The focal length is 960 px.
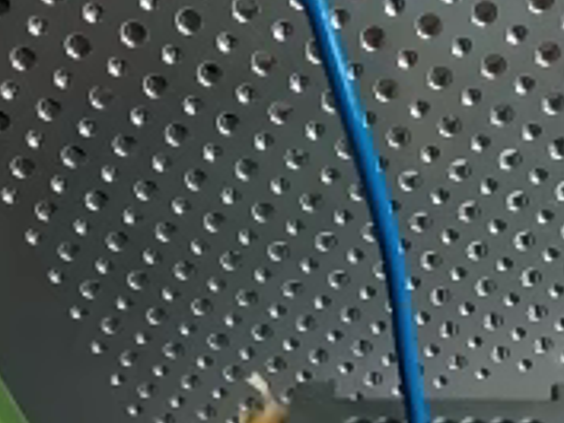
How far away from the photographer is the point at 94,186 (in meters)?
0.387

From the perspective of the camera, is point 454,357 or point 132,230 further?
point 454,357

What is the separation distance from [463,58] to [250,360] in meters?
0.169

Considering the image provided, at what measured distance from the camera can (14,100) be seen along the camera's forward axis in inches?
14.56

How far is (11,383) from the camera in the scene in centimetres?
44.7

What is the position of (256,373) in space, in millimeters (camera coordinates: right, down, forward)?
(-12, 74, 438)

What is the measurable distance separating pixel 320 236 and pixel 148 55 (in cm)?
9.8

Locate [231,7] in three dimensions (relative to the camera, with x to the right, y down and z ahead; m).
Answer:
(-0.016, -0.069, 0.344)

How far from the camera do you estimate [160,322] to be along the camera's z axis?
0.424 metres

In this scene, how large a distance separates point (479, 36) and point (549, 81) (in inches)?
1.26

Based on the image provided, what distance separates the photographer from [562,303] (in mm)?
406

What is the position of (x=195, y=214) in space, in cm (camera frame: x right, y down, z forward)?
(-3.3, 0.2, 39.2)

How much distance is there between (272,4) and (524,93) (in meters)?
0.096

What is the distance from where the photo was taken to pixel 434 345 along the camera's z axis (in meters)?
0.423

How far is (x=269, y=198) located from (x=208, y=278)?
48mm

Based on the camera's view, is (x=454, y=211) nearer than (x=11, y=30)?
No

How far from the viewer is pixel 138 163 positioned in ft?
1.248

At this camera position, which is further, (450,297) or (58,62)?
(450,297)

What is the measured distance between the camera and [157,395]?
44.8 cm

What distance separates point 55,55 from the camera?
0.359m

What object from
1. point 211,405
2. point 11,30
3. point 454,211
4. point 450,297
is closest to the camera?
point 11,30

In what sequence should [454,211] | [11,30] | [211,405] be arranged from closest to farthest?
[11,30], [454,211], [211,405]

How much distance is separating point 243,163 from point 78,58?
0.227ft
